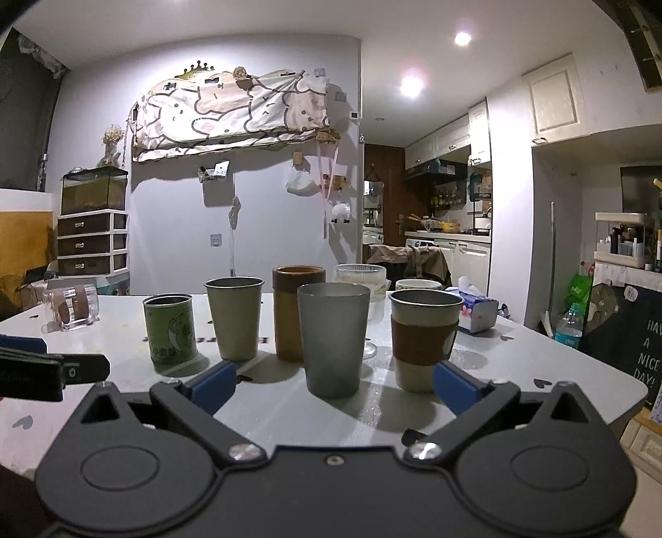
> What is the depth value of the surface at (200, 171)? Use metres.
approximately 1.261 m
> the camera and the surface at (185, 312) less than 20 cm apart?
no
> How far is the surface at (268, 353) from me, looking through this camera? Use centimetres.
approximately 44.1 cm
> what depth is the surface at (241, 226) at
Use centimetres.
approximately 137.5 cm
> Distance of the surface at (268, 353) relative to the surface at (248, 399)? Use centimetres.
approximately 13.4 cm
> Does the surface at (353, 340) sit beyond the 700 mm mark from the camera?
no
